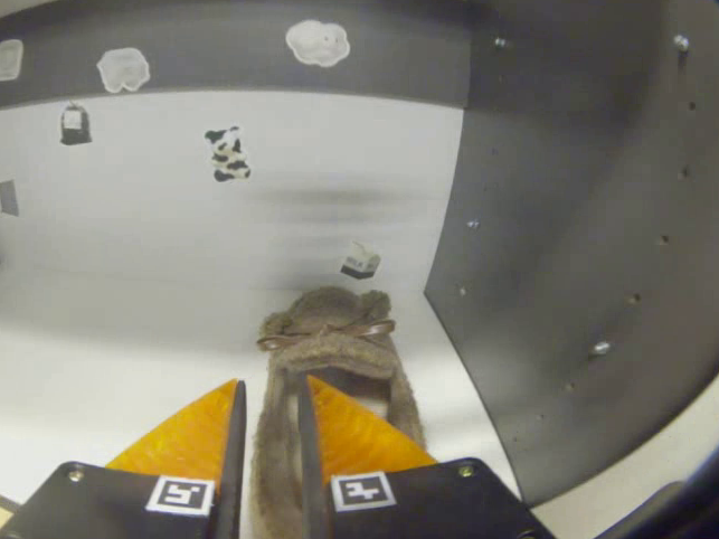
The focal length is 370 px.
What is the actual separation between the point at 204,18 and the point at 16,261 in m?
0.363

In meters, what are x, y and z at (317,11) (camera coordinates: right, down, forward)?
(-0.018, -0.226, 0.212)

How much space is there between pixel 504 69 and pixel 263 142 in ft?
0.671

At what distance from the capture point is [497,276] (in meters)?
0.253

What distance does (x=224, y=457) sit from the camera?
0.081 m

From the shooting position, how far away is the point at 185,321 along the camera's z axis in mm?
280

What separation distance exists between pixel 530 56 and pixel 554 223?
0.120 meters

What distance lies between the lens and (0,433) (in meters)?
0.118

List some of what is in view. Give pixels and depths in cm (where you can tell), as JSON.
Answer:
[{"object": "brown fuzzy slipper", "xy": [333, 339]}, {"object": "white shelf", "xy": [87, 372], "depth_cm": 19.8}]

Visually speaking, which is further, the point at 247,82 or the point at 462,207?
the point at 462,207

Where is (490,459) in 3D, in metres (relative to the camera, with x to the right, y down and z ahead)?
(0.097, 0.143, 0.201)

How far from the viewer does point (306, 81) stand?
244 millimetres

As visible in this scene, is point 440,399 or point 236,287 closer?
point 440,399

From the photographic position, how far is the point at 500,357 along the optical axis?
0.782 ft

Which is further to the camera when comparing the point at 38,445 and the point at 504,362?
the point at 504,362

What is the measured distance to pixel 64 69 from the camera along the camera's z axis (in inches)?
7.08

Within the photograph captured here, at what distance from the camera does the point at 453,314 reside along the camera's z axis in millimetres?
317

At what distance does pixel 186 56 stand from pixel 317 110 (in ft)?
0.390
